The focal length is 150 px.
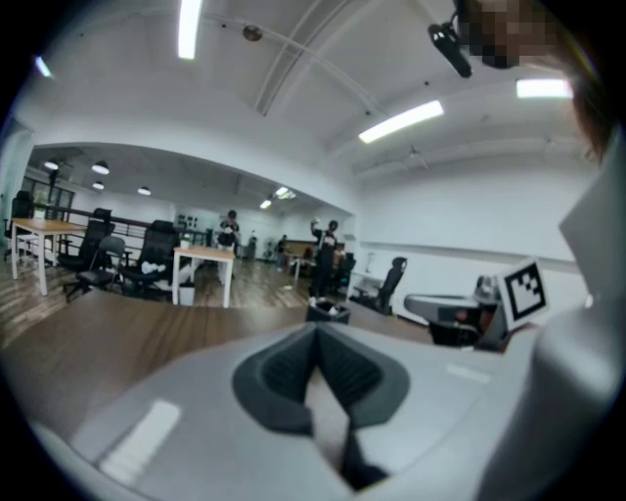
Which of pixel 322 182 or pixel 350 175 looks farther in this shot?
pixel 350 175

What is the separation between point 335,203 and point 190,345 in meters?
3.336

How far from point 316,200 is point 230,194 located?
14.182 feet

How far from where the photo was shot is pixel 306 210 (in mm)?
6006

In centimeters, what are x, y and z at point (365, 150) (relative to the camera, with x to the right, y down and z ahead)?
(110.6, -218.2, 275.9)

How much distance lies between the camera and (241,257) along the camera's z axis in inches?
220.19

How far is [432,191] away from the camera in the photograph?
2.250m

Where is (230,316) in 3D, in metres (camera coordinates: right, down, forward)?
(-0.275, 0.217, 0.421)

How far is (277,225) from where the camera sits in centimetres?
621.9

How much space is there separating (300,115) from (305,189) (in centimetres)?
144.9

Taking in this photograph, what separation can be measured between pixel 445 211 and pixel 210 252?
3.936 metres

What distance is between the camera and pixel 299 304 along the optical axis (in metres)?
2.578

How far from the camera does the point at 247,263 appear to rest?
5.754m

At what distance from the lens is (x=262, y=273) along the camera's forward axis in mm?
4608

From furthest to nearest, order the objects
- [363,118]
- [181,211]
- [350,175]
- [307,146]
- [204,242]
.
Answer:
[181,211], [204,242], [350,175], [307,146], [363,118]

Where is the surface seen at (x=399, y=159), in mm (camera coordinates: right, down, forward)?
(1700, -1829, 2436)

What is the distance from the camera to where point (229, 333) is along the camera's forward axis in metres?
0.338

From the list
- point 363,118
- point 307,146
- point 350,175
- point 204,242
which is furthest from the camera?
point 204,242

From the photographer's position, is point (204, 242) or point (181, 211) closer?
point (204, 242)

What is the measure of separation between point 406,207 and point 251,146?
3.170m

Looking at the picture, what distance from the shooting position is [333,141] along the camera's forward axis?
9.049 feet

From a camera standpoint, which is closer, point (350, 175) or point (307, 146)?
point (307, 146)

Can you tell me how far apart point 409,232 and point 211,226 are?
7.053m
